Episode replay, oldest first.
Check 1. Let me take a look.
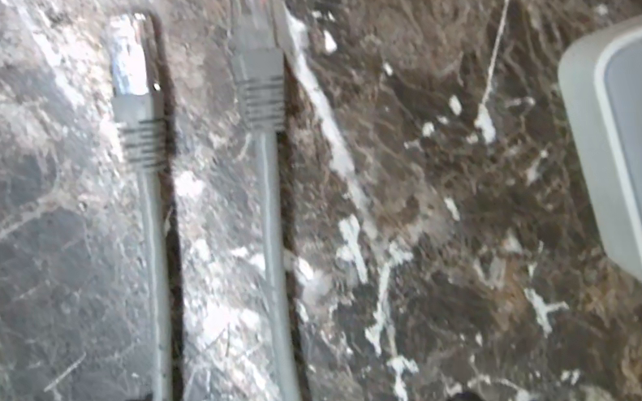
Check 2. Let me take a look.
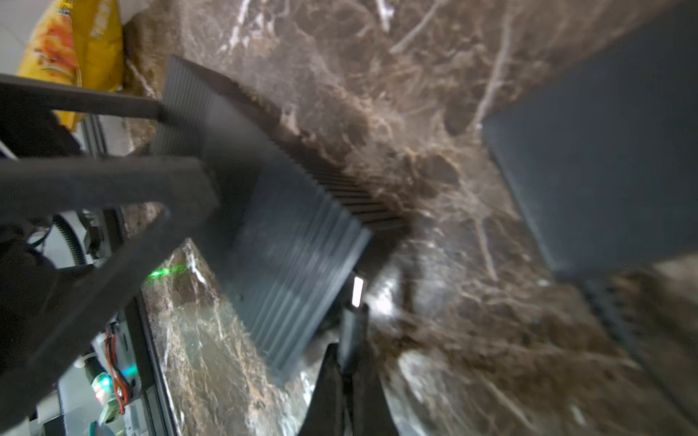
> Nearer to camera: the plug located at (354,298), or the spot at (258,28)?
the plug located at (354,298)
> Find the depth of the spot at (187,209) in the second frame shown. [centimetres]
7.6 cm
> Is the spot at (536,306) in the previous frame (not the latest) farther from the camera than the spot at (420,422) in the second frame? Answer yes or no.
yes
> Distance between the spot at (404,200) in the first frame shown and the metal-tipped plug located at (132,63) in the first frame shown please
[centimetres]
8.9 cm
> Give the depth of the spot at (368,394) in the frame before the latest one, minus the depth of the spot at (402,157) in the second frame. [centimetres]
9.9 cm
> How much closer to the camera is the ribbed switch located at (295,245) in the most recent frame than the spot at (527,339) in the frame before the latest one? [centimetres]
10.1 cm
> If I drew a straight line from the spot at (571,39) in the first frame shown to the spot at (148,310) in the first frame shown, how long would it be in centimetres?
15.2 cm
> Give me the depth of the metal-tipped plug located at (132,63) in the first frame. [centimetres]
15.1 cm
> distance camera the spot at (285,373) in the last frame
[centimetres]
8.4 cm
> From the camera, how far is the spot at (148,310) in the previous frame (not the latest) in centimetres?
17.9 cm
